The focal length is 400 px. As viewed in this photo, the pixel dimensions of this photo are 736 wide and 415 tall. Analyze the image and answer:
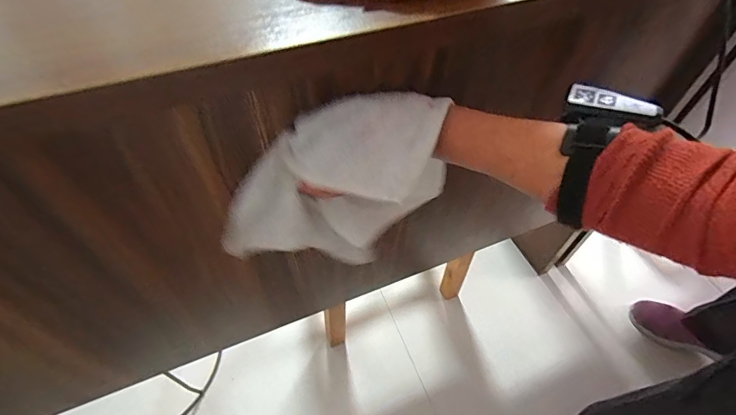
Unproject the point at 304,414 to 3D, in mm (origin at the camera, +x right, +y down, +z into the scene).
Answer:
(-138, 451, 875)

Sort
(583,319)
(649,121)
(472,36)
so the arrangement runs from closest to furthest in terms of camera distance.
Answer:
(649,121) < (472,36) < (583,319)

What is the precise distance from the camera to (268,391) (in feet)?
2.875

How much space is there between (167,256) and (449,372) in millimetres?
737

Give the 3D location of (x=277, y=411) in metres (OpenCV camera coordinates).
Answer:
(-0.195, 0.440, 0.865)

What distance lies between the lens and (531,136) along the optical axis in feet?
1.052

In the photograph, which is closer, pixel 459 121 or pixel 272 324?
pixel 459 121

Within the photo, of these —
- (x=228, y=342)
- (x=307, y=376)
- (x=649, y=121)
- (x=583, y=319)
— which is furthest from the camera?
(x=583, y=319)

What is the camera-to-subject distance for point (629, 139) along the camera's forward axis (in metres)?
0.281

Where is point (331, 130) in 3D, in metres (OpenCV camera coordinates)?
(-0.031, -0.065, 0.335)

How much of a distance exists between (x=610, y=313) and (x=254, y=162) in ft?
3.346

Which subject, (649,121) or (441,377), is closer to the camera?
(649,121)

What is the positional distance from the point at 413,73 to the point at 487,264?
0.820 m

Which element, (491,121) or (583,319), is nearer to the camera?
(491,121)

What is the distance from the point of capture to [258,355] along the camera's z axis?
899 millimetres

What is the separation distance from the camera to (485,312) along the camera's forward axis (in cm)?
103.3

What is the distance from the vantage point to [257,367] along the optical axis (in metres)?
0.891

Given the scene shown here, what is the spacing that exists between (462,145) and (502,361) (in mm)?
794

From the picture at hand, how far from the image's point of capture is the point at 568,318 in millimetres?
1027

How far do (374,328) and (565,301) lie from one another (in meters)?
0.511

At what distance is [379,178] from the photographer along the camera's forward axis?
0.346 m

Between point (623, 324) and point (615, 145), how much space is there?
914 millimetres

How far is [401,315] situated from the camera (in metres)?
0.993
